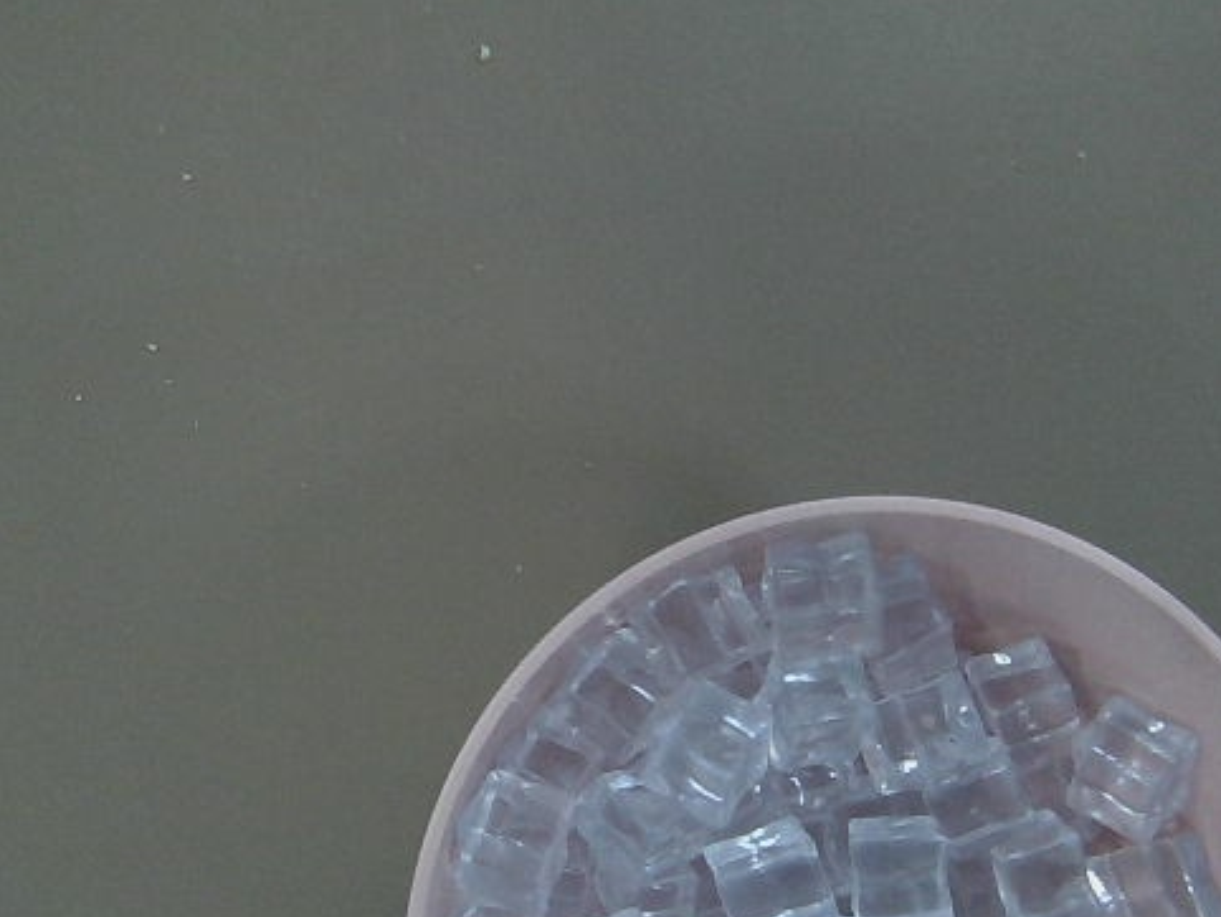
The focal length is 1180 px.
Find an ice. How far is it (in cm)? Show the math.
Position in the image: (1131, 753)
Edge pixels: (1102, 824), (1159, 714)
Size in pixels = √((1159 − 1102)² + (824 − 714)²) = 124 px
Actual size ≈ 3.0 cm
Distance = focal length × actual size ÷ size in pixels = 1180 × 3.0 ÷ 124 = 28.5 cm
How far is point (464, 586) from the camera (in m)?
0.336
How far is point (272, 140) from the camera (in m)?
0.335
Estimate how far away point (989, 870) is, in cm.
28.4
